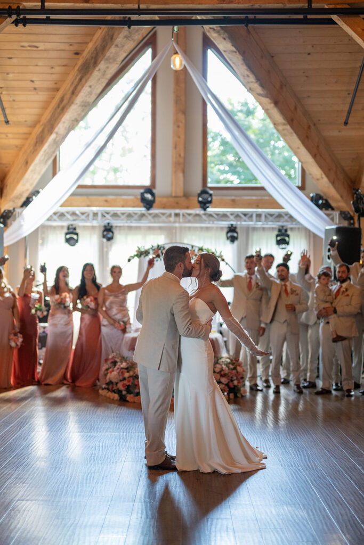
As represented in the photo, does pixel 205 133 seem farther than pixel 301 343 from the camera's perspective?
Yes

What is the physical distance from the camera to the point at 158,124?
43.6 feet

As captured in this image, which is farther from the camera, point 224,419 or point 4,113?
point 4,113

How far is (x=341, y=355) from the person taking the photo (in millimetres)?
7422

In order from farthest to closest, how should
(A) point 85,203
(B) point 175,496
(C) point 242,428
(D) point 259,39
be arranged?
1. (A) point 85,203
2. (D) point 259,39
3. (C) point 242,428
4. (B) point 175,496

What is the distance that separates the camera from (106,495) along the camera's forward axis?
370cm

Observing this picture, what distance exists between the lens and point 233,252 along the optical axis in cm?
1338

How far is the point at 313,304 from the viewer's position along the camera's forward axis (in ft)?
27.6

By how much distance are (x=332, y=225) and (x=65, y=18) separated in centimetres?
467

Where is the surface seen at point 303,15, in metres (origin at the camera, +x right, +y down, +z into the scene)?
(1.26, -2.67, 6.11)

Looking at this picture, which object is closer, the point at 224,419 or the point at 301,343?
the point at 224,419

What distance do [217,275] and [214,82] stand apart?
9889mm

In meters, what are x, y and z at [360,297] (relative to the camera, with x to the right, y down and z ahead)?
(2.24, 0.32, 7.41)

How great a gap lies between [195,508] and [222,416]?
83cm

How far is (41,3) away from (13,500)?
4783 mm

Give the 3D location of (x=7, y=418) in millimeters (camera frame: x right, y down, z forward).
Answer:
(-1726, 1448, 5832)

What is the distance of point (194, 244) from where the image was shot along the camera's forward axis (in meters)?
13.4

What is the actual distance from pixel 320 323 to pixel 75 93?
15.6 ft

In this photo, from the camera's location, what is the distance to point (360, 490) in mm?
3887

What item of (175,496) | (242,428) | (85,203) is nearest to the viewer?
(175,496)

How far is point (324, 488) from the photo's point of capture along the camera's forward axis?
12.8 feet

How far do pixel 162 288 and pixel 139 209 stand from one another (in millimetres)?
8301

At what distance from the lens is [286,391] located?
756 centimetres
